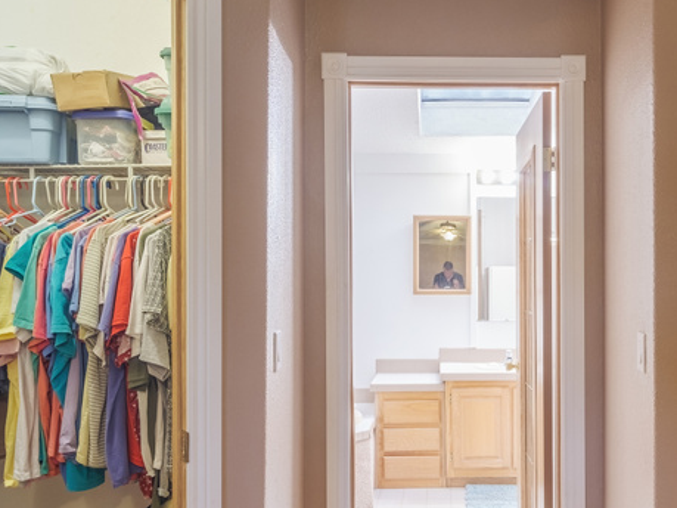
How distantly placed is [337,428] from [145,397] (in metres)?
0.68

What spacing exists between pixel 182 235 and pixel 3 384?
3.05ft

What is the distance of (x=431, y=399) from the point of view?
4.44 metres

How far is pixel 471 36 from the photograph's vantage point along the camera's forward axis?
7.90 feet

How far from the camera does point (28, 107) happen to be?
2.30 meters

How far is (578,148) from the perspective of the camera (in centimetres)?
228

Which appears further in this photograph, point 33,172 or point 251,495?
point 33,172

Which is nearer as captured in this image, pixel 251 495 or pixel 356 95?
pixel 251 495

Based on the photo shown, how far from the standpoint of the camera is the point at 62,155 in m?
2.37

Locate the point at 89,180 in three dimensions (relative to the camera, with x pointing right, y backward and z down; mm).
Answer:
(-750, -2310, -216)

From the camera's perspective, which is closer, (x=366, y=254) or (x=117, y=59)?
(x=117, y=59)

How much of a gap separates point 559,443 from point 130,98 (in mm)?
1815

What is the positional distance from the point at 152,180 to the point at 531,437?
6.12 ft

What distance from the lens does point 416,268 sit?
16.7ft

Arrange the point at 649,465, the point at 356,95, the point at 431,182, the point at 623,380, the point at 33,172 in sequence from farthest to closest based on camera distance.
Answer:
the point at 431,182 > the point at 356,95 > the point at 33,172 > the point at 623,380 > the point at 649,465

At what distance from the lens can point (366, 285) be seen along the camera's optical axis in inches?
202

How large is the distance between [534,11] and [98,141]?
152 centimetres

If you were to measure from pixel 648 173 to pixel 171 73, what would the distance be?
122 cm

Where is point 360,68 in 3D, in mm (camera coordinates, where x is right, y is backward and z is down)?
(97, -2446, -641)

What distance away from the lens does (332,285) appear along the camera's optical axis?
7.89 feet

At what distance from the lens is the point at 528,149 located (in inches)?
114

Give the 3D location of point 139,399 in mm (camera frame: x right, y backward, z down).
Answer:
(-545, -2018, 420)

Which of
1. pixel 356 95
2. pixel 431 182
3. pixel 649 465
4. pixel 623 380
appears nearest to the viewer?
pixel 649 465
